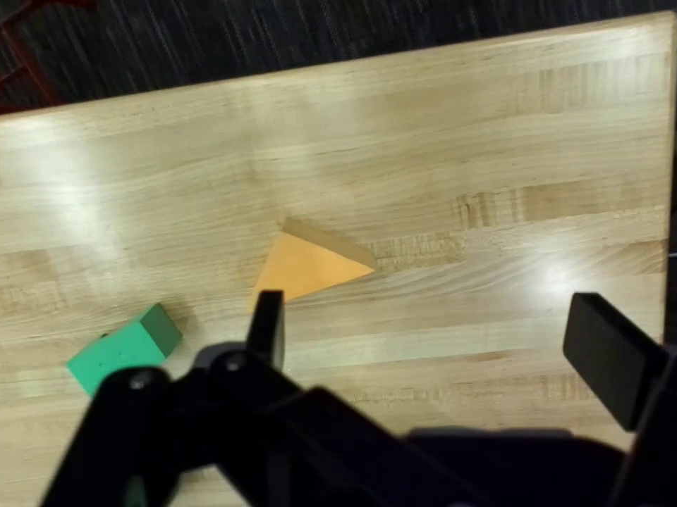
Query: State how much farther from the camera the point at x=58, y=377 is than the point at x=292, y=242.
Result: 8.7 cm
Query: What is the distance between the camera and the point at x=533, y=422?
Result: 44.2 cm
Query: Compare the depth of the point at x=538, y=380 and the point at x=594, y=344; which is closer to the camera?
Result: the point at x=594, y=344
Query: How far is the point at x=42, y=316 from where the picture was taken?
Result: 42.9 cm
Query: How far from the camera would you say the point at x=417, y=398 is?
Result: 43.9 cm
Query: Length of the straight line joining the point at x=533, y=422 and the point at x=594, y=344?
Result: 33.4 cm
